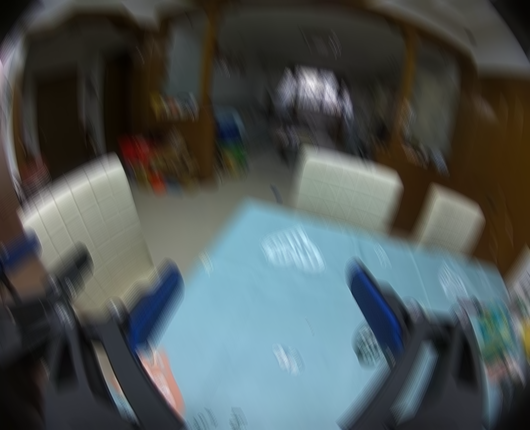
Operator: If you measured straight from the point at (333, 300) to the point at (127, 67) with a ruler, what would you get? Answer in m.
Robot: 3.93 metres
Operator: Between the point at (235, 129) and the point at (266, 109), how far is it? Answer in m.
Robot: 3.28 metres
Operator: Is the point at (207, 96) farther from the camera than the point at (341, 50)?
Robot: no
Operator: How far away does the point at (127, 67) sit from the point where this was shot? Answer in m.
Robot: 2.14 metres
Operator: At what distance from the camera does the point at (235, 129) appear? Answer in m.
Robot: 2.68 metres
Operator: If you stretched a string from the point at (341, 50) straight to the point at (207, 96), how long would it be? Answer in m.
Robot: 3.23 metres
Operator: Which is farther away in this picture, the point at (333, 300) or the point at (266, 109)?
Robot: the point at (266, 109)
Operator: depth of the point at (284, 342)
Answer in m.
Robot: 0.33 metres
